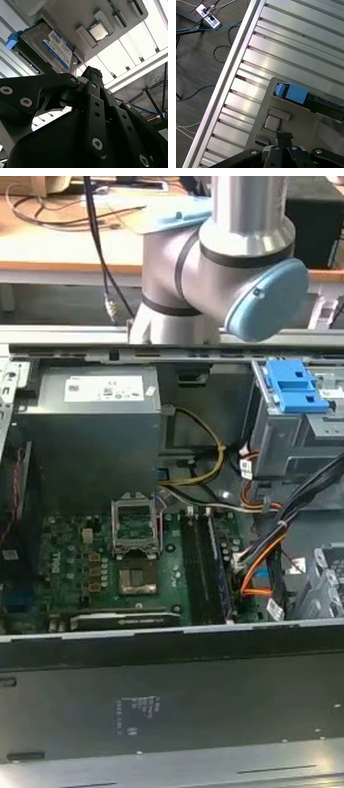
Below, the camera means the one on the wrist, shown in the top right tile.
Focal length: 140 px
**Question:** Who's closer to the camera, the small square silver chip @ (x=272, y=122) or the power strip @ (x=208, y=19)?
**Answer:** small square silver chip

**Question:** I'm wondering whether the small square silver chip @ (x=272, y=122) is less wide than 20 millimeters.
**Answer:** no

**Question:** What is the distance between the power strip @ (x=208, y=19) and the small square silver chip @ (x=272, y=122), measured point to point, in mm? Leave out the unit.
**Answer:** 1212

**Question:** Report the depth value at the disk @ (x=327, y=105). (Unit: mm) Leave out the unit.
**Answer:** 196

